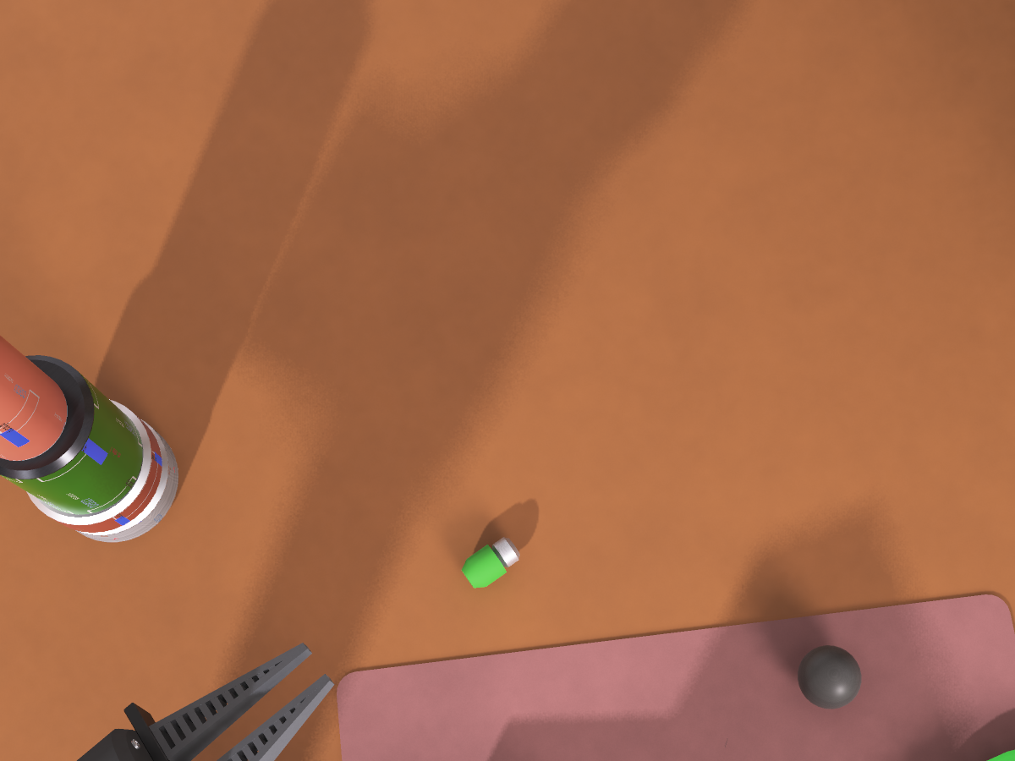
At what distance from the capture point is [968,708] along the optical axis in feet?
3.147

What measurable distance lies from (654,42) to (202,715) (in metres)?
0.623

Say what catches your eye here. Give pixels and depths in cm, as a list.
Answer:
- can (82, 450): 85.5 cm

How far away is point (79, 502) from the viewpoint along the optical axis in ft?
3.005

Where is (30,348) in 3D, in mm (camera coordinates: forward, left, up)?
(1059, 339, 22)

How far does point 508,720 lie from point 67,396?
1.144 feet

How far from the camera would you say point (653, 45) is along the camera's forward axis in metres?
1.106

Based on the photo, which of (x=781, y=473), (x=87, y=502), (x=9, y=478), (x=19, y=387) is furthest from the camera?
(x=781, y=473)

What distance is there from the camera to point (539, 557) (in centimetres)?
100.1

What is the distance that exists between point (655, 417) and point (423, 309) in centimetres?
18.0

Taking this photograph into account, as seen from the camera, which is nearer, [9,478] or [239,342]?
[9,478]

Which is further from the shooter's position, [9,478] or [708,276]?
[708,276]

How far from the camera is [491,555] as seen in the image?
0.980m

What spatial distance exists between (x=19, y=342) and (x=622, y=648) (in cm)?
47.6

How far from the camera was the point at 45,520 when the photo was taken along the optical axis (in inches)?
40.27

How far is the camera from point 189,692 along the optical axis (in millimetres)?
985

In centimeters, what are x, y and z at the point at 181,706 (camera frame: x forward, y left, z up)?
(98.3, 21.5, -21.5)

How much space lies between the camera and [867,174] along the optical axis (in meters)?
1.069
